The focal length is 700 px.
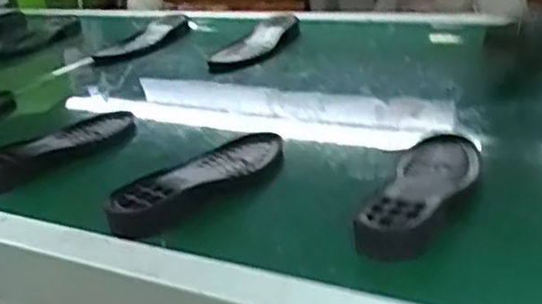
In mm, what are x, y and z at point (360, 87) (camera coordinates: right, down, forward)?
(119, -86, 930)

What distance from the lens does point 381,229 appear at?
0.54m

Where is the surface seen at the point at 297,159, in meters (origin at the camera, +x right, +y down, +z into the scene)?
(0.027, 0.008, 0.724)

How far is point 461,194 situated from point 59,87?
961 mm

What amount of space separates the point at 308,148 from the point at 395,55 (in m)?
0.35

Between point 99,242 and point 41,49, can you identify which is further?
point 41,49

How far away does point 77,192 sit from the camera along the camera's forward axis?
0.85 metres

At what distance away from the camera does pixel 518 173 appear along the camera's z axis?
0.62 m

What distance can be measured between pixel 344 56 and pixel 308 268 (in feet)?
1.98

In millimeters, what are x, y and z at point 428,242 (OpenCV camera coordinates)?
(125, 72, 553)

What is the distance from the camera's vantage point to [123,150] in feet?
2.80

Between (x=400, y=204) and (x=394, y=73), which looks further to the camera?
(x=394, y=73)

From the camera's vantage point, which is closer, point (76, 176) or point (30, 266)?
point (76, 176)

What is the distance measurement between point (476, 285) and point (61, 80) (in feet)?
3.41

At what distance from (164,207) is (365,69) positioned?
467 mm

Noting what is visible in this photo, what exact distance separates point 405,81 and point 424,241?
0.42 meters

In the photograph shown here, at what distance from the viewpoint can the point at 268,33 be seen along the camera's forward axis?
1235 mm

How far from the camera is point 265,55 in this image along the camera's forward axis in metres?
1.17

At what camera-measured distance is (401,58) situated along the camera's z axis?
3.351ft

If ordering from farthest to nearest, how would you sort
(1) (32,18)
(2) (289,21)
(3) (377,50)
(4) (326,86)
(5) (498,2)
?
(1) (32,18) → (5) (498,2) → (2) (289,21) → (3) (377,50) → (4) (326,86)

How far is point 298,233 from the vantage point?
1.981 ft

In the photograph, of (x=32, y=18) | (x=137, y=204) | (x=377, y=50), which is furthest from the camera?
(x=32, y=18)

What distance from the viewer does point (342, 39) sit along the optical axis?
1.16 meters
